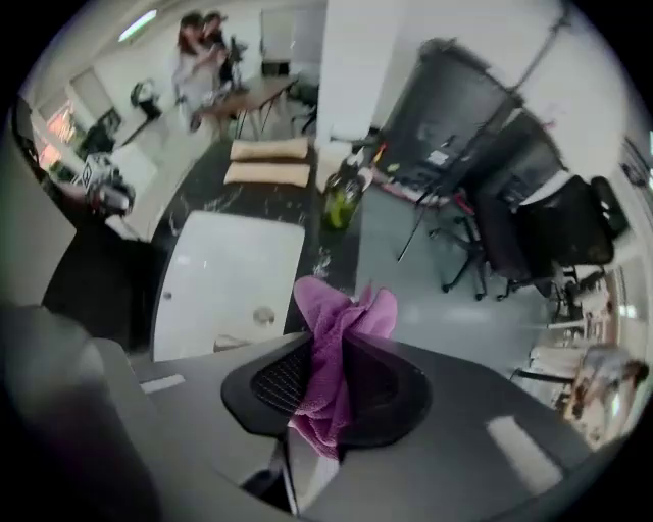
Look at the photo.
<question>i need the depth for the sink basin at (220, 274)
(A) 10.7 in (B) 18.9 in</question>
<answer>A</answer>
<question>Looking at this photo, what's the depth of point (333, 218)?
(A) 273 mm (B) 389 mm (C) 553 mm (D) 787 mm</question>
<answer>A</answer>
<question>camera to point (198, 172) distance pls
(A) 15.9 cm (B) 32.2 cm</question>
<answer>B</answer>
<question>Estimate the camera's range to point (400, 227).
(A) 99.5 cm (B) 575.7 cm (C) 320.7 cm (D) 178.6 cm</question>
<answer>A</answer>
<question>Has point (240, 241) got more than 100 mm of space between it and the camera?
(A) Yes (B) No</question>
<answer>A</answer>
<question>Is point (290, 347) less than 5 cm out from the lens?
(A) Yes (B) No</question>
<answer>B</answer>
